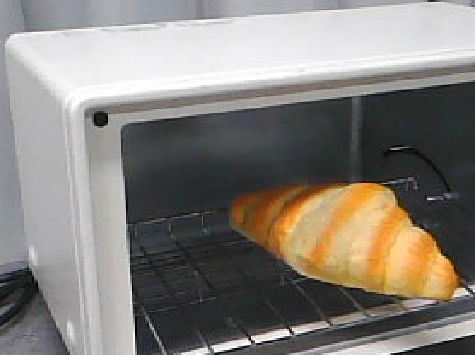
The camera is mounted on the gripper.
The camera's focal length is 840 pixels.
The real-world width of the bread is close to 2.3 inches.
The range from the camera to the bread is 18.6 inches.
